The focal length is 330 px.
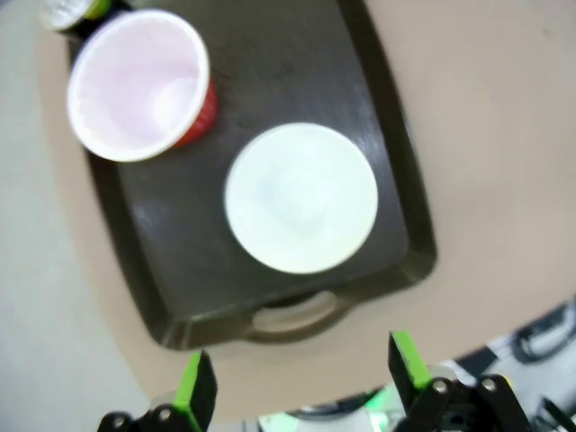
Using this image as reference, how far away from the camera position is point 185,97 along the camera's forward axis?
277 mm

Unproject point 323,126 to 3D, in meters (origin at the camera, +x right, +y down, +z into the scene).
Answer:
(0.038, -0.086, 0.281)

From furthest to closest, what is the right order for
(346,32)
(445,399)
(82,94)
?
(346,32) → (82,94) → (445,399)

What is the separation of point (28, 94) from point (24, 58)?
0.053 metres

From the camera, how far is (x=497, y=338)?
0.354 metres

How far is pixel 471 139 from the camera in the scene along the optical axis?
0.302 meters

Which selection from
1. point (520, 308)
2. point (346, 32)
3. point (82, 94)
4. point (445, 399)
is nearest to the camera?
point (445, 399)

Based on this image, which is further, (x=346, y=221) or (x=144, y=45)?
(x=346, y=221)

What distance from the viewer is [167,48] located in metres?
0.222

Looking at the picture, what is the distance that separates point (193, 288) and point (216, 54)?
22.4 centimetres

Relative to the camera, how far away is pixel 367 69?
0.269 metres

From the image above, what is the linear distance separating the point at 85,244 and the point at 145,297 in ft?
0.284

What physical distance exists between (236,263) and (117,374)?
0.764 ft

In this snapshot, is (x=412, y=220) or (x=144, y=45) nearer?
(x=144, y=45)

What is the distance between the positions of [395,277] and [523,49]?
340 millimetres

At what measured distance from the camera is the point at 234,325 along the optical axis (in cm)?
31.4

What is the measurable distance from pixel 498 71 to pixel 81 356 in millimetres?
622

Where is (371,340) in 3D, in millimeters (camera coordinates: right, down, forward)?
(98, 128, 330)

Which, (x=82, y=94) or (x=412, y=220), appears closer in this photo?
(x=82, y=94)

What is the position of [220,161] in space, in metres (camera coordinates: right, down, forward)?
(-0.054, -0.055, 0.285)

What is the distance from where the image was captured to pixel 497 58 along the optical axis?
28.9cm

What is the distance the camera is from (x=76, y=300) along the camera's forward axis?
32.8 centimetres

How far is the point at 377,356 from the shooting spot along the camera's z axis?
13.23 inches
